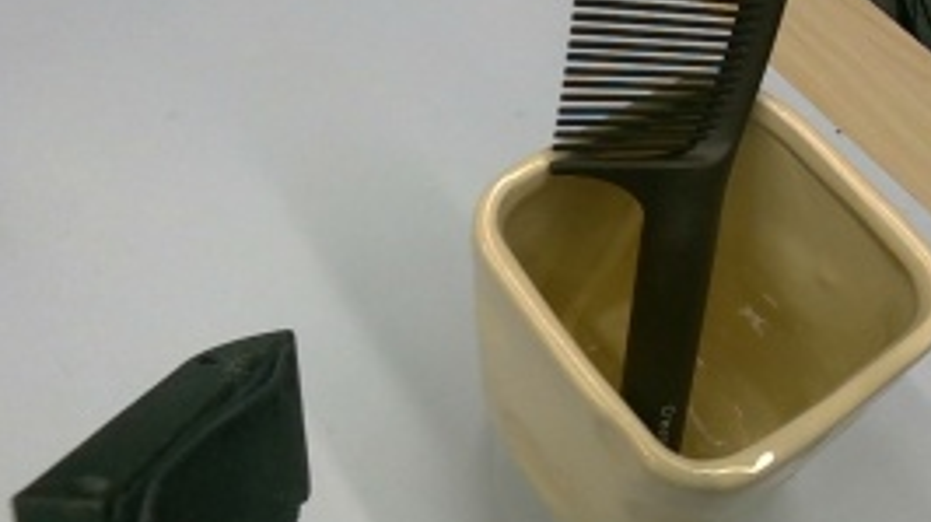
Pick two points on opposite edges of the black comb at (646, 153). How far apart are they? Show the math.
Real span ≈ 3.8 cm
Edge pixels: (558, 132), (724, 172)
Span in the image = √((724 - 558)² + (172 - 132)²) = 171 px
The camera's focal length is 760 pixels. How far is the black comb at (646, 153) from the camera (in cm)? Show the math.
Depth = focal length × real span / span in the image = 760 × 3.8 / 171 = 16.9 cm
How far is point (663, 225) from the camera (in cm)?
17.6
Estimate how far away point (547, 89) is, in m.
0.321
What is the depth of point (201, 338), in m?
0.257
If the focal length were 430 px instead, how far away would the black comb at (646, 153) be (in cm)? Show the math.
Depth = focal length × real span / span in the image = 430 × 3.8 / 171 = 9.6 cm
